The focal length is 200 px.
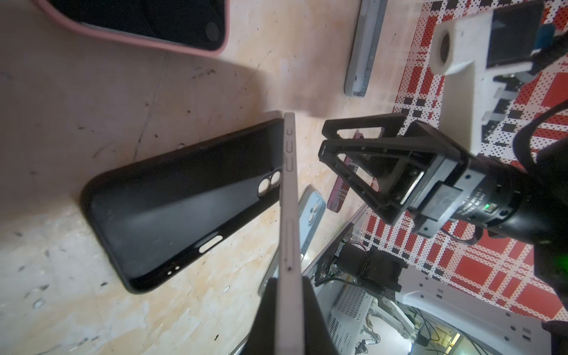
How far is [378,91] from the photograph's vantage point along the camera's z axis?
41.2cm

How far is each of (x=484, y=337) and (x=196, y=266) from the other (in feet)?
1.45

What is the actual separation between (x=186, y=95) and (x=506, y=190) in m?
0.23

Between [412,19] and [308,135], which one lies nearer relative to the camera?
[308,135]

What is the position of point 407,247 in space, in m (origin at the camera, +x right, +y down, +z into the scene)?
(0.417, 0.234, 0.701)

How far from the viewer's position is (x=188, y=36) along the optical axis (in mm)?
97

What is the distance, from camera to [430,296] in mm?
361

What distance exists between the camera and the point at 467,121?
0.463 ft

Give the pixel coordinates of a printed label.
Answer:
(470, 197)

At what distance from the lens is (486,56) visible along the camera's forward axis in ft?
0.41

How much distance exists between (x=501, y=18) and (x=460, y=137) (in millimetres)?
69

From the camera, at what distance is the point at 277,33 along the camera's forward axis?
0.497ft

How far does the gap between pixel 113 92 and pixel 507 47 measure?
21.6 cm

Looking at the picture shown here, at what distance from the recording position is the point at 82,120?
0.08 meters

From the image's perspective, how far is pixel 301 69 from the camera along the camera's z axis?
0.19 metres

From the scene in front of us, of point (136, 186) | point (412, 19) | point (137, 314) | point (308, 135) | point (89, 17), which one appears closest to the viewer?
point (89, 17)

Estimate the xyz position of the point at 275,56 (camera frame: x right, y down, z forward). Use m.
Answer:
(-0.010, -0.087, 0.156)

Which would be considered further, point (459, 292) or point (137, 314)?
point (459, 292)
